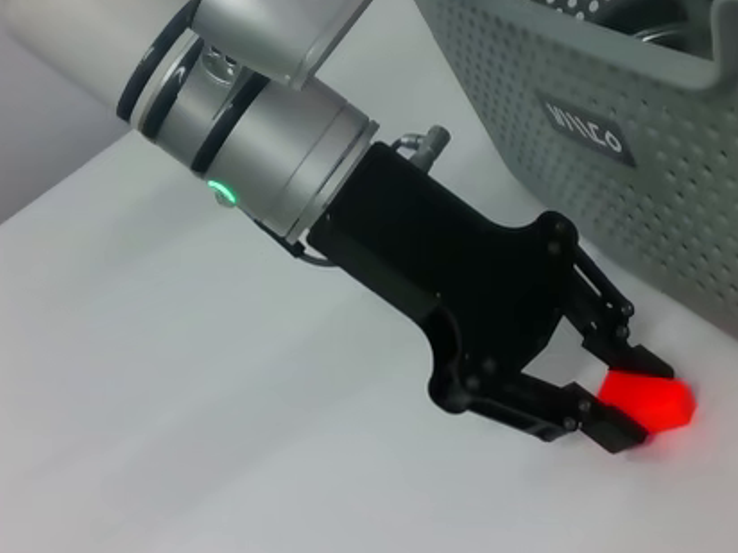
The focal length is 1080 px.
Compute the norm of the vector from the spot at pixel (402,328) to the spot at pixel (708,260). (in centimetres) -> 17.5
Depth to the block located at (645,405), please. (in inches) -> 16.4
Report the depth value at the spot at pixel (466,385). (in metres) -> 0.376
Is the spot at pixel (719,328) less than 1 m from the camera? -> Yes
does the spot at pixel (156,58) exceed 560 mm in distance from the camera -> No
